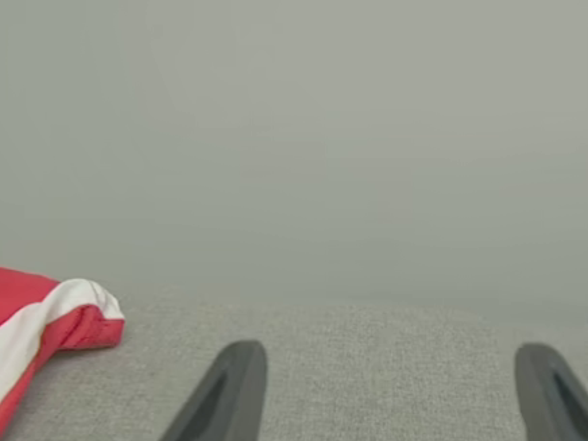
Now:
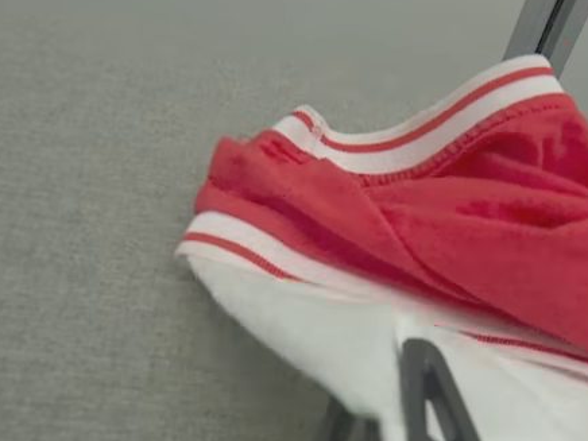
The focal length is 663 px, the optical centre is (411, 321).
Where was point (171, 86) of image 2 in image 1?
[372, 404]
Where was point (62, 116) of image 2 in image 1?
out of view
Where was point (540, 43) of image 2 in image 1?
out of view
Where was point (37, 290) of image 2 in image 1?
out of view
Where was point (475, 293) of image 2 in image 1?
out of view
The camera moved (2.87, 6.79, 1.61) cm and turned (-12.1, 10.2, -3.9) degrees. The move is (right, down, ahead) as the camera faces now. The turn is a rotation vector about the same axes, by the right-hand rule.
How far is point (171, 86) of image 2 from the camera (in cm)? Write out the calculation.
Match in image 1: (372, 404)
Lens distortion: small
Without the rotation = (372, 404) rotated by (12.1, -10.2, 3.9) degrees = (250, 256)
Parallax in y = 256 - 86 = 170 px
Pixels from centre = 256 - 321 = -65 px
Depth = (focal length * move down - pixels from centre * move ahead) / parallax = (663 * 6.79 - (-65) * 1.61) / 170 = (4501.77 - (-104.65)) / 170 = 4606.42 / 170 = 27.1 cm
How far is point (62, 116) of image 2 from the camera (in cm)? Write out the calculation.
Match in image 1: out of view, so can't triangulate
Estimated depth: about 22.5 cm
